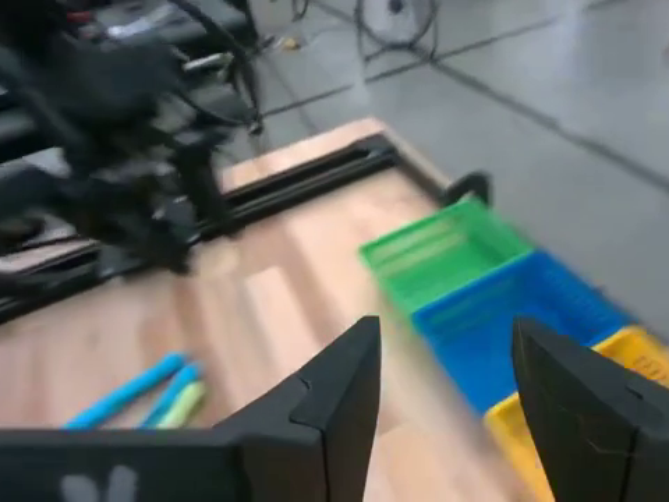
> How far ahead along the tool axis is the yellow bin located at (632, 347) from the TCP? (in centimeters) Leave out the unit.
23.0
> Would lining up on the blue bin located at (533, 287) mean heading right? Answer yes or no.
Yes.
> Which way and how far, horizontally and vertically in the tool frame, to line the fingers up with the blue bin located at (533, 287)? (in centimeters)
right by 12.5 / down by 14.5
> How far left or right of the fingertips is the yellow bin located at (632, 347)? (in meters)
right by 0.180
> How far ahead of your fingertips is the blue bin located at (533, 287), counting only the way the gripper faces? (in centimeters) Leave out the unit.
33.6
